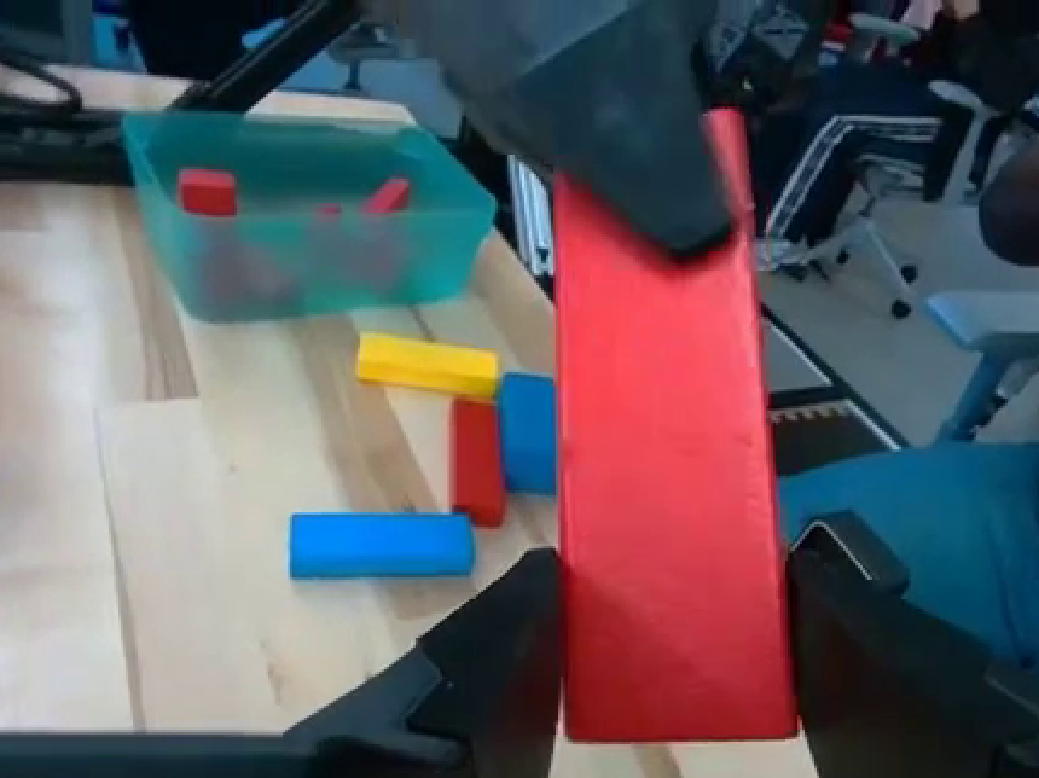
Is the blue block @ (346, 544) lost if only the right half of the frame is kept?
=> Yes
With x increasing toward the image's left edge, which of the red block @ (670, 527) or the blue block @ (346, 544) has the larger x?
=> The blue block
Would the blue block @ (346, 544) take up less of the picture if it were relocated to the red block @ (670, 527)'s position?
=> No
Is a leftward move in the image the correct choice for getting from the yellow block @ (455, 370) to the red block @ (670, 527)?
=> No
